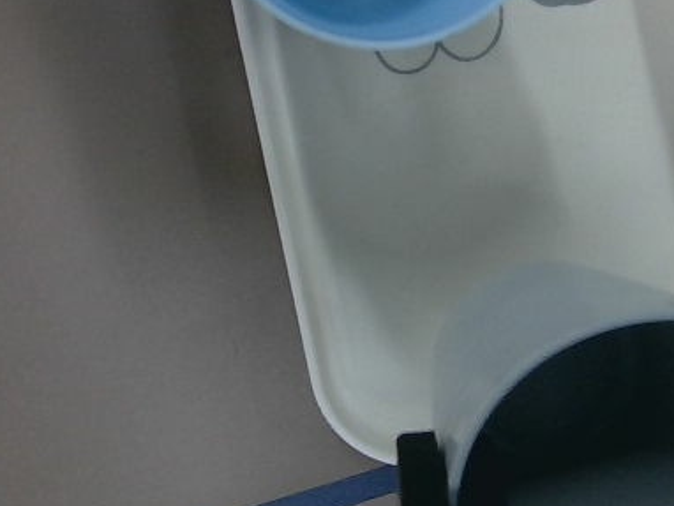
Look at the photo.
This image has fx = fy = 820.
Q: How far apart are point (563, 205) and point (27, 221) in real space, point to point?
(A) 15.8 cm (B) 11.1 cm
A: A
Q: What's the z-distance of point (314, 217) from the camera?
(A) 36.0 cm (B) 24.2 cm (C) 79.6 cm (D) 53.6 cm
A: B
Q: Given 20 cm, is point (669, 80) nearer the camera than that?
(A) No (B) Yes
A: A
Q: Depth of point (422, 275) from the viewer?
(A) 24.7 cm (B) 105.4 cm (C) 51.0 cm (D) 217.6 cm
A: A
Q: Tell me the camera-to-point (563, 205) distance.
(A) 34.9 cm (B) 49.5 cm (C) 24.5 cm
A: C
